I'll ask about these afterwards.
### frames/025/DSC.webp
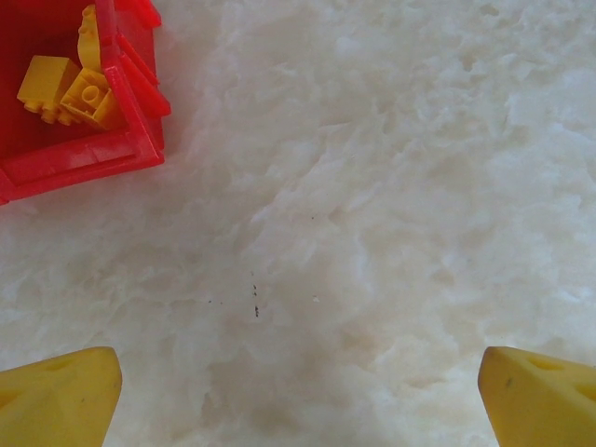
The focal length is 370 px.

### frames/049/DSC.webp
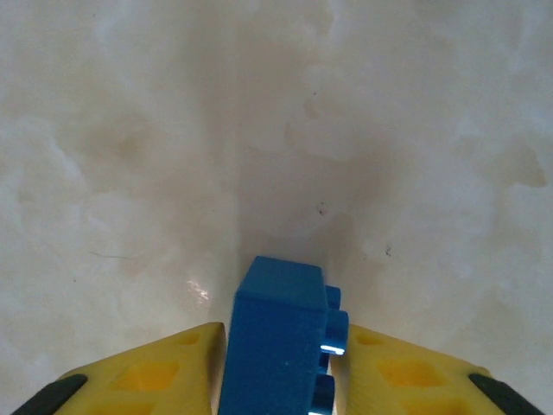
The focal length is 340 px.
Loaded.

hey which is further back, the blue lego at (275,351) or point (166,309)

Point (166,309)

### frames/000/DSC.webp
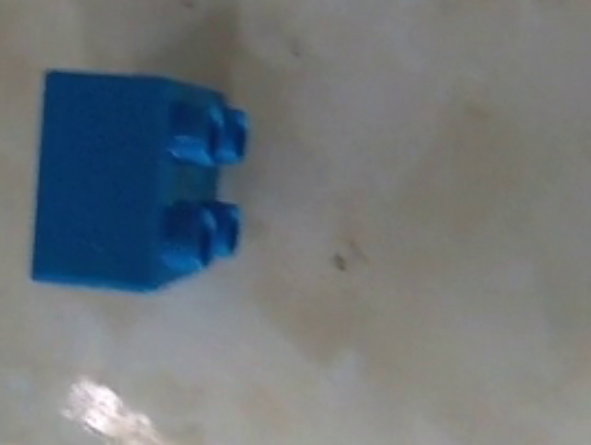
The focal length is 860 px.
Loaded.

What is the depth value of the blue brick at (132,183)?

12.7 cm

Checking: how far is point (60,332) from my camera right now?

16.4 cm

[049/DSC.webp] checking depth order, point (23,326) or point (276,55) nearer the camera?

Point (276,55)

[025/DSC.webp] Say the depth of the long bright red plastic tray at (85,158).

24.6 cm

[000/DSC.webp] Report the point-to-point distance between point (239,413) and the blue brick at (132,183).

5.3 cm

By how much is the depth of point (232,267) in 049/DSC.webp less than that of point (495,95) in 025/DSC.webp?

15.3 cm

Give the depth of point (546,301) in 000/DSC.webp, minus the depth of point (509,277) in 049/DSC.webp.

5.7 cm

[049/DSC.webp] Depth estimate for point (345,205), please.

9.5 cm

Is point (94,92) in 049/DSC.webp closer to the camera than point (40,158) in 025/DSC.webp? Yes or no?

Yes

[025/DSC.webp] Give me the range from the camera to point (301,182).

26.1 cm

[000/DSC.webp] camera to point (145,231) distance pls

12.7 cm

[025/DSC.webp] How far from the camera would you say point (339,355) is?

22.8 cm

